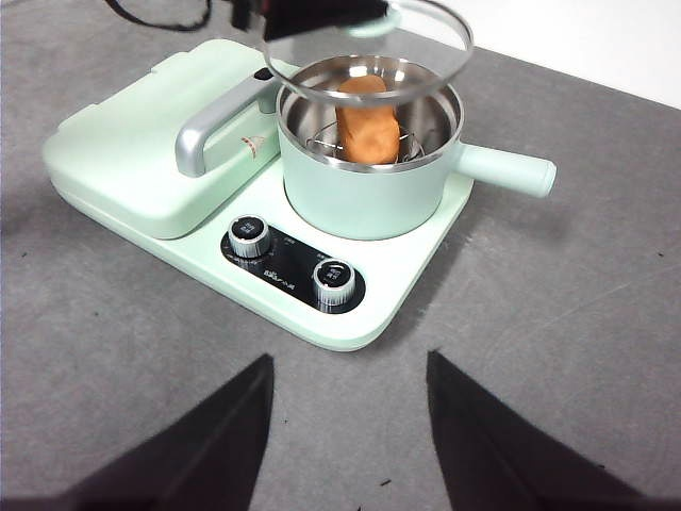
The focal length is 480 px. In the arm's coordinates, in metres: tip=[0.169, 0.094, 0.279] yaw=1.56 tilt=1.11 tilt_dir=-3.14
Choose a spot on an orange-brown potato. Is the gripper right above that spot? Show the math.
Orange-brown potato: at (367, 118)
Going straight down, the gripper lands: below the picture
Gap right in the picture: about 0.012 m
Gap up in the picture: about 0.289 m
Picture right, in the arm's axes = (cos(yaw), sin(yaw)) = (cos(1.56), sin(1.56)) = (0.011, 1.000)
Picture up, in the arm's axes = (-sin(yaw), cos(yaw)) = (-1.000, 0.011)
Move = gap right * picture right + gap up * picture up = 0.012 * (0.011, 1.000) + 0.289 * (-1.000, 0.011) = (-0.289, 0.015) m
Target = tip + move = (0.169, 0.094) + (-0.289, 0.015) = (-0.120, 0.109) m
Distance to move = sqrt((-0.289)^2 + 0.015^2) = 0.289 m
Lined up (within 0.02 m)? 0.289 >= 0.02, so no
